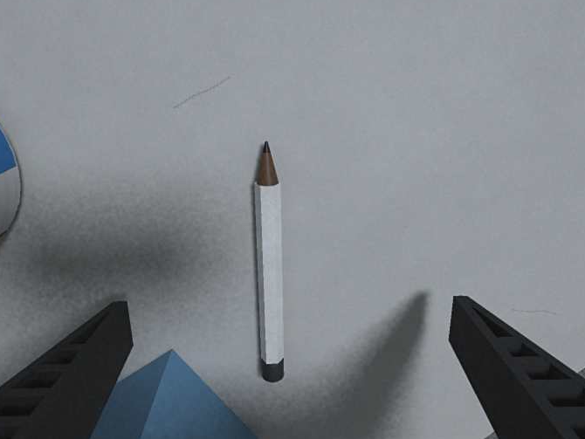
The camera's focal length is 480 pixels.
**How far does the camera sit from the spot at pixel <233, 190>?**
16.2 centimeters.

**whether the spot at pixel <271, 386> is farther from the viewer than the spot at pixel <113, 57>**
Yes.

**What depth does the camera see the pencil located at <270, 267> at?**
16.4 centimeters.

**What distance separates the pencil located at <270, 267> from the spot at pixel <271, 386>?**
5.8 centimeters.

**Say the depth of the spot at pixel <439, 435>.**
20.3 centimeters.

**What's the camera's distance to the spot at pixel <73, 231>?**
16.7 centimeters.

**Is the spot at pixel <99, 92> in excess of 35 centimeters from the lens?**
No.

